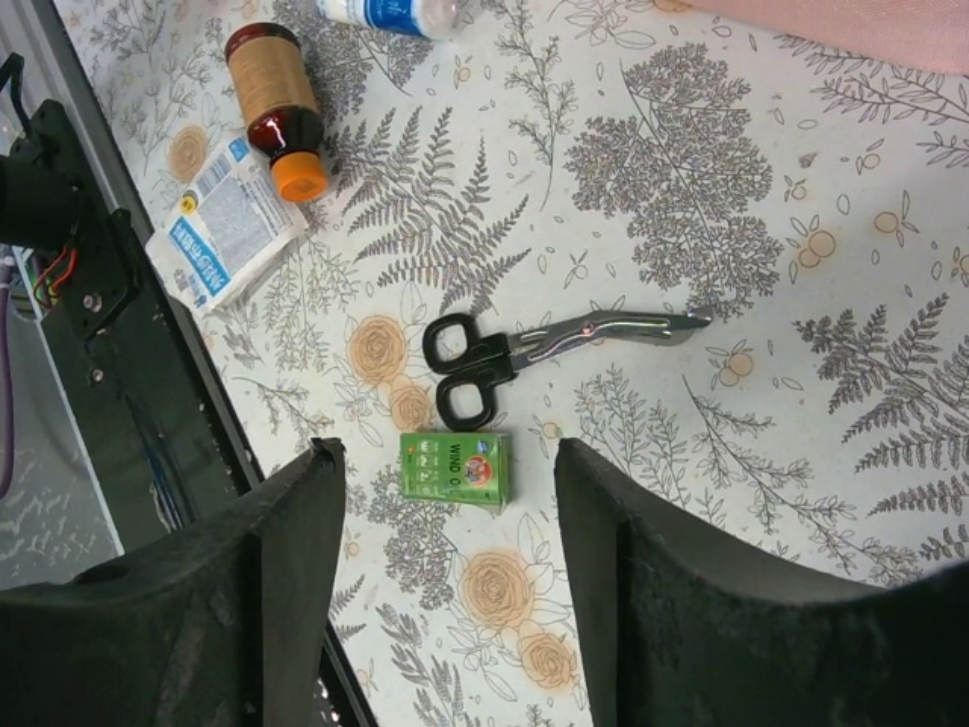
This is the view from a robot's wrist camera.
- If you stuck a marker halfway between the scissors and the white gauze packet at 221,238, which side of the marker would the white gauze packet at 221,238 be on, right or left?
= left
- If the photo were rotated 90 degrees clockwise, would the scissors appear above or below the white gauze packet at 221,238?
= below
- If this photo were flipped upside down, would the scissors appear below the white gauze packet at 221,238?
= no
